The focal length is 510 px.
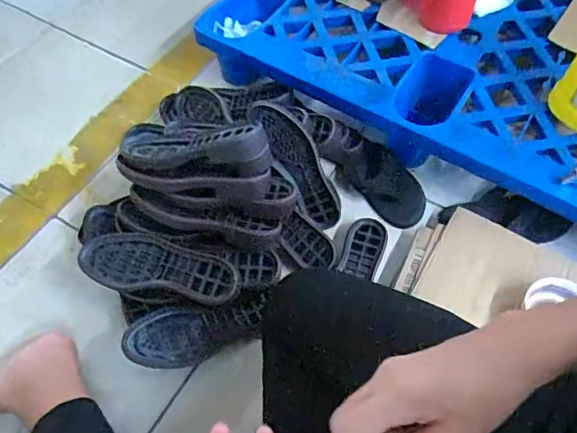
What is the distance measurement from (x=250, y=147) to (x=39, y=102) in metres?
0.690

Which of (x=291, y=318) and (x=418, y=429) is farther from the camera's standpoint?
(x=291, y=318)

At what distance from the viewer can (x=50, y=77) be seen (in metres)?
1.207

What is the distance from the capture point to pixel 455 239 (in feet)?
2.946

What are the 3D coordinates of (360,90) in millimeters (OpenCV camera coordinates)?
(140, -243, 986)

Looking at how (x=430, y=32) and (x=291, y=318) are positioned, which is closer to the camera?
(x=291, y=318)

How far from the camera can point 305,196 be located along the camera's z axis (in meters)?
0.928

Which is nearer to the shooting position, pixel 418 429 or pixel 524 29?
pixel 418 429

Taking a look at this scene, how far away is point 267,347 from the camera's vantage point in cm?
68.5

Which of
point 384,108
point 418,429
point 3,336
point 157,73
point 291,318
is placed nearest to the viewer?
point 418,429

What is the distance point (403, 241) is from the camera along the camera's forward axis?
983mm

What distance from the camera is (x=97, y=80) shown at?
47.99 inches

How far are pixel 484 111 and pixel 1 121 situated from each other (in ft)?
3.365

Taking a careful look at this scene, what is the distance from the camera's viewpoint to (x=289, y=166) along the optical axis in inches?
35.97

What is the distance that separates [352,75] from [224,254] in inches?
17.35

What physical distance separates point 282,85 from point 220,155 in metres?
0.341

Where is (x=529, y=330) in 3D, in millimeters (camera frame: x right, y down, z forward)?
(163, 77, 340)

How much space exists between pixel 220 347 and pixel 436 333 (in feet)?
1.153

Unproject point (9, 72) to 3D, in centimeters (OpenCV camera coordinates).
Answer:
(-63.1, -32.5, 117.3)

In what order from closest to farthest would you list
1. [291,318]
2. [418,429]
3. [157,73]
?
1. [418,429]
2. [291,318]
3. [157,73]

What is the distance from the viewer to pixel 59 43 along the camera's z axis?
48.21 inches

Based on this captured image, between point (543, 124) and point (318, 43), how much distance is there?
1.518 ft

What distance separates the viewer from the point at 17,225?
97.6 centimetres
